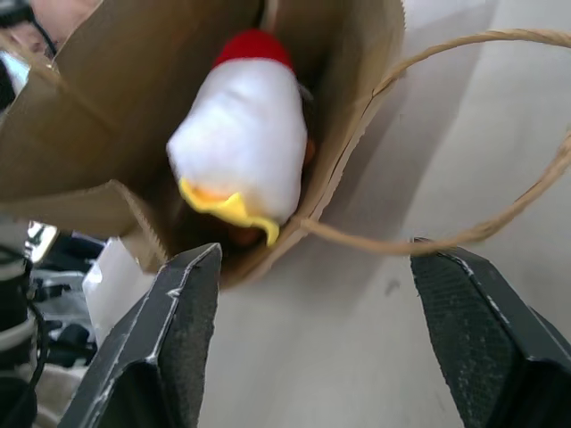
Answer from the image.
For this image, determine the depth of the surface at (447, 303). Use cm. Its depth is about 7.9 centimeters.
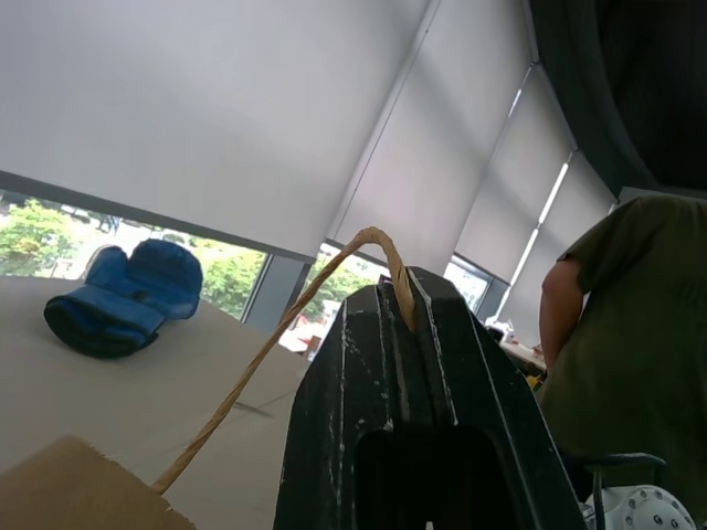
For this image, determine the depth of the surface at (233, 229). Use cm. Its depth is about 126.6 centimeters.
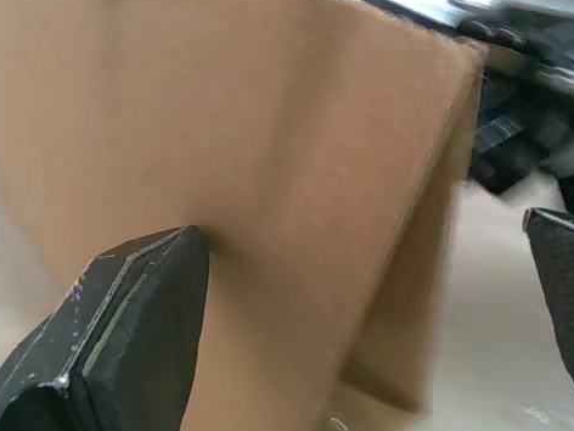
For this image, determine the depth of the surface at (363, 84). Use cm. Its depth is about 7.3 centimeters.
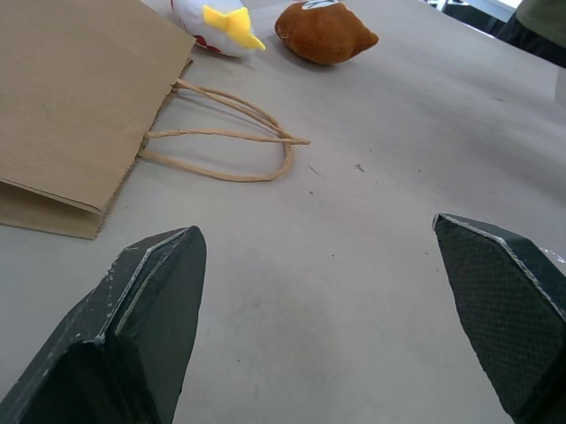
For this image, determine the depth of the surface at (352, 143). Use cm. Its depth is about 25.3 centimeters.
